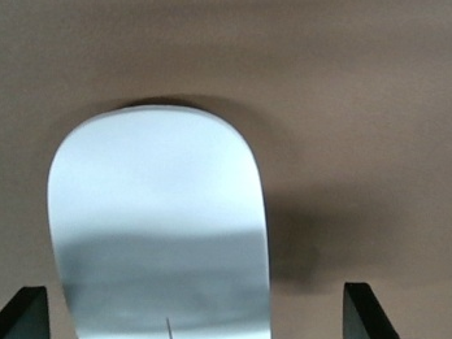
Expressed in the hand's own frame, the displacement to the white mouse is 0.01m left, 0.03m up and 0.03m back.
